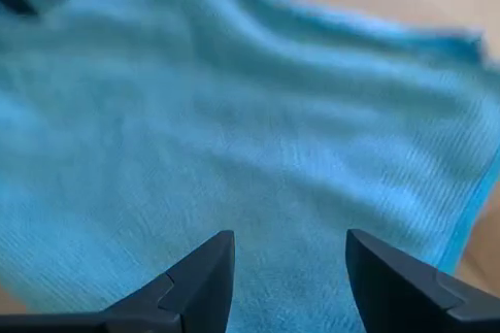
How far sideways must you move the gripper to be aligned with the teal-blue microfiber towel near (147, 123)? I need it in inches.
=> Left: 2.6 in
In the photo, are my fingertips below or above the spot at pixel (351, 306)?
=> Above
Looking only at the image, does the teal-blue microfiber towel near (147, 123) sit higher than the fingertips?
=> Yes
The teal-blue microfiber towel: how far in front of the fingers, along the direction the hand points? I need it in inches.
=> 2.6 in
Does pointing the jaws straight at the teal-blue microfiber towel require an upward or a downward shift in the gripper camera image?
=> Up
